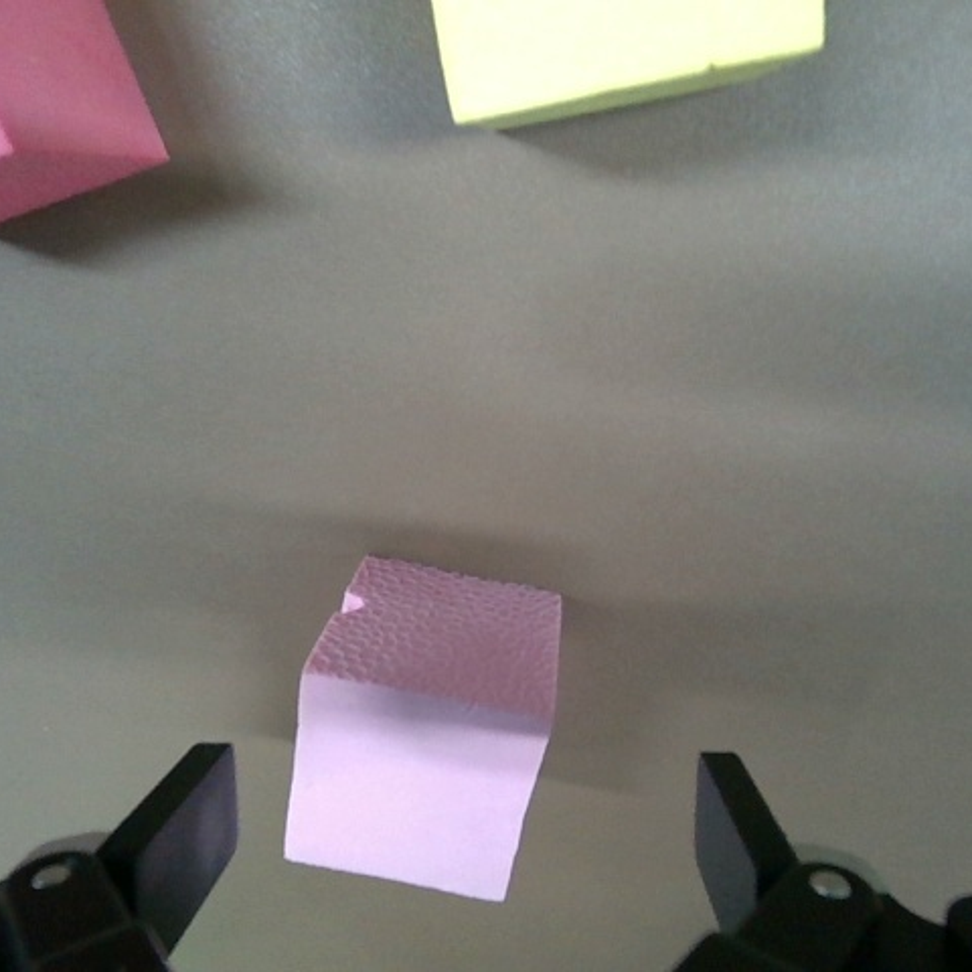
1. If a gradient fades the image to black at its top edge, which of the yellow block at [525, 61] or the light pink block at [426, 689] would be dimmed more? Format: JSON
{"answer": "the yellow block"}
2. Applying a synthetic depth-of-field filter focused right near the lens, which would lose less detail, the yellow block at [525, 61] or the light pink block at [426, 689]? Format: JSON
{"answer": "the yellow block"}
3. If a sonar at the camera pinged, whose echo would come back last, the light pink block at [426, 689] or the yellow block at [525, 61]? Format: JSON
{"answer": "the light pink block"}
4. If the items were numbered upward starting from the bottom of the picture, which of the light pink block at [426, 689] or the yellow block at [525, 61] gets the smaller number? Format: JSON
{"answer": "the light pink block"}
